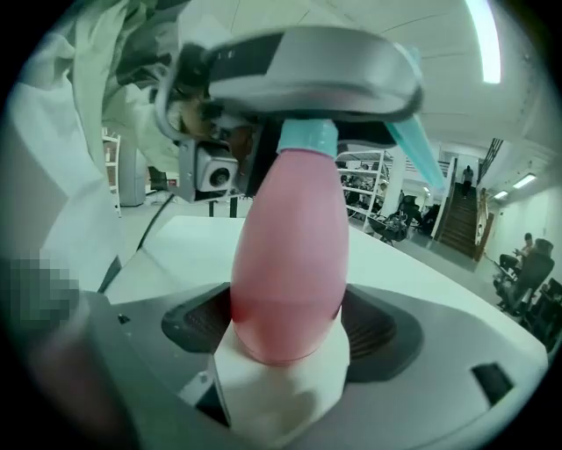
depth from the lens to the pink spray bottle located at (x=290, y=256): 5.4 centimetres.
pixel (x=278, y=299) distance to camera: 5.4 centimetres.
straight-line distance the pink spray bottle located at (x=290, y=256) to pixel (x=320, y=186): 3.3 centimetres.
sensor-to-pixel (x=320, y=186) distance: 5.7 centimetres.
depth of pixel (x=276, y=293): 5.4 centimetres.
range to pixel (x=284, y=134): 6.1 centimetres.
